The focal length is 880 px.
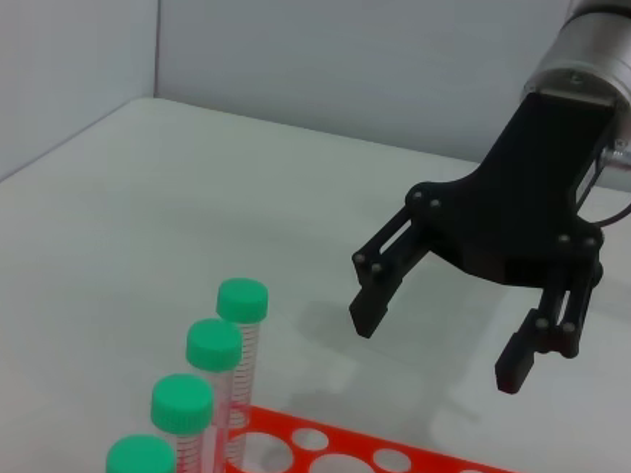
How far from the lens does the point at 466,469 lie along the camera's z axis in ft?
1.214

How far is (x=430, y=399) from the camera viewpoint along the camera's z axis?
50.2cm

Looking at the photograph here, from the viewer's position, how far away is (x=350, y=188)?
30.11 inches

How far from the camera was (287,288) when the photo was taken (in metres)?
0.590

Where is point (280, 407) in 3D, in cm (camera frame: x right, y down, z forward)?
(-1.9, 9.3, 47.4)

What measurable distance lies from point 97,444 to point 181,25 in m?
0.553

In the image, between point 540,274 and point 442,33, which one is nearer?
point 540,274

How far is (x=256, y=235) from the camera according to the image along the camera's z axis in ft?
2.162

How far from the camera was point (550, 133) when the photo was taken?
432 millimetres

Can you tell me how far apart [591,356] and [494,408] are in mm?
103

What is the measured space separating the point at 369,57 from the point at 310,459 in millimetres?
561

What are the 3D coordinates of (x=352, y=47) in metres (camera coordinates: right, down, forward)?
(0.034, -0.180, 0.854)

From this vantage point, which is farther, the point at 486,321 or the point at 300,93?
the point at 300,93

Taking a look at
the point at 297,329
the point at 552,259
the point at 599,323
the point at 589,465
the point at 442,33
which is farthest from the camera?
the point at 442,33

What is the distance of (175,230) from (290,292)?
111mm

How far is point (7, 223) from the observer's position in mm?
611

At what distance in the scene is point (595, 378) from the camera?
0.550 meters

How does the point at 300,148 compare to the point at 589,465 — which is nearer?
the point at 589,465

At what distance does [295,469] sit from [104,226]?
328 millimetres

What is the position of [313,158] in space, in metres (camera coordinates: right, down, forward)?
(-0.002, -0.072, 0.820)

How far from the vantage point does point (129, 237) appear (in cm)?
62.2

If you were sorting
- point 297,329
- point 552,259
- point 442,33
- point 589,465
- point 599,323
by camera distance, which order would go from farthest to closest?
point 442,33 > point 599,323 > point 297,329 > point 589,465 > point 552,259

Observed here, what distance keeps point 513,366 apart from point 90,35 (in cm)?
51.4
